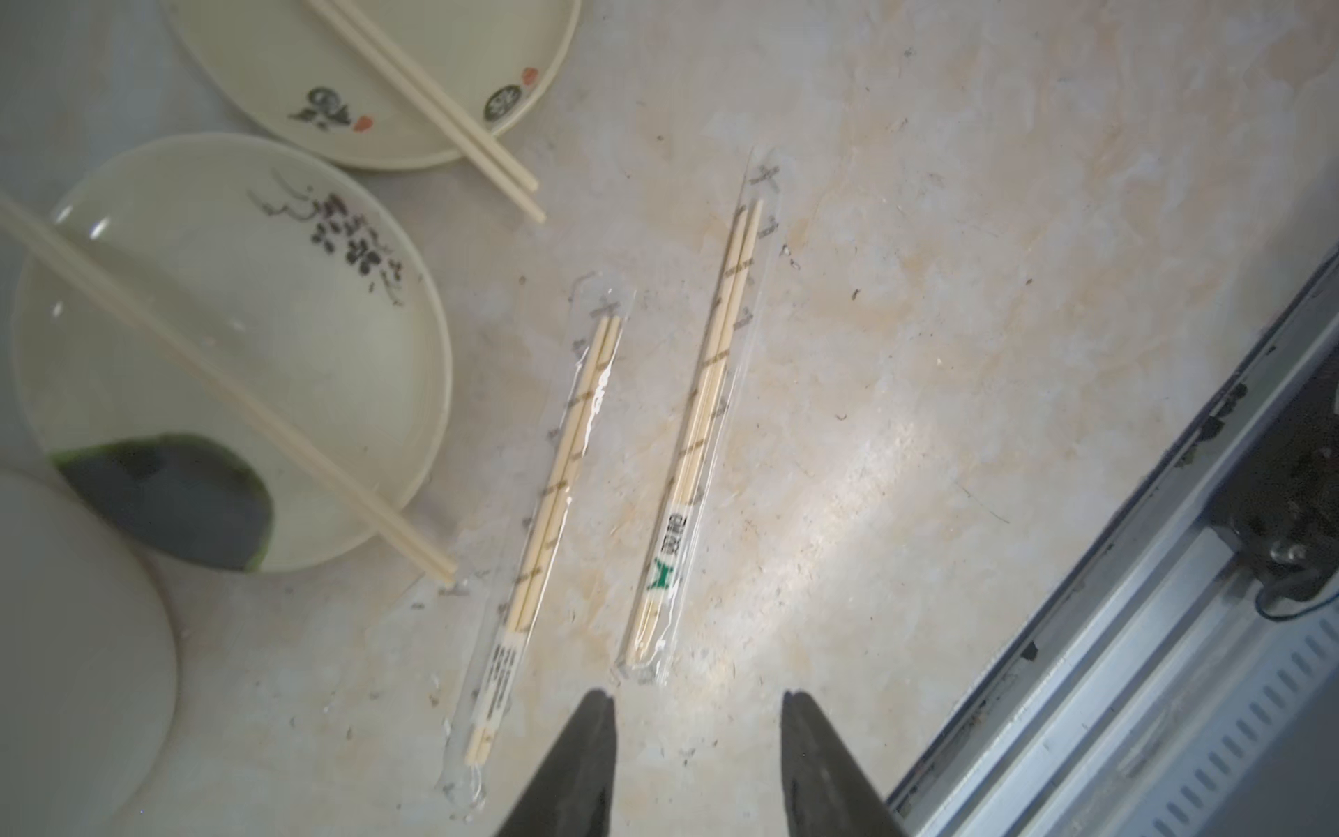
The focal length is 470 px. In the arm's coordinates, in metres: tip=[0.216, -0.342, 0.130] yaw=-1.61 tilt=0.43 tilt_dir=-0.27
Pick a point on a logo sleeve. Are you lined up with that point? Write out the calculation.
Logo sleeve: pixel (667, 553)
Going straight down, the gripper lands at: (659, 551)
Error right in the image ~ 0.004 m
Error up in the image ~ -0.001 m
Image right, in the arm's axes = (cos(yaw), sin(yaw)) = (cos(-1.61), sin(-1.61)) = (-0.039, -0.999)
Image up, in the arm's axes = (-sin(yaw), cos(yaw)) = (0.999, -0.039)
Move = error right * image right + error up * image up = 0.004 * (-0.039, -0.999) + (-0.001) * (0.999, -0.039) = (-0.001, -0.004) m
Target = tip + move = (0.216, -0.342) + (-0.001, -0.004) = (0.215, -0.346) m
Length of the move = sqrt((-0.001)**2 + (-0.004)**2) = 0.004 m
Lined up (within 0.02 m)? 0.004 < 0.02, so yes
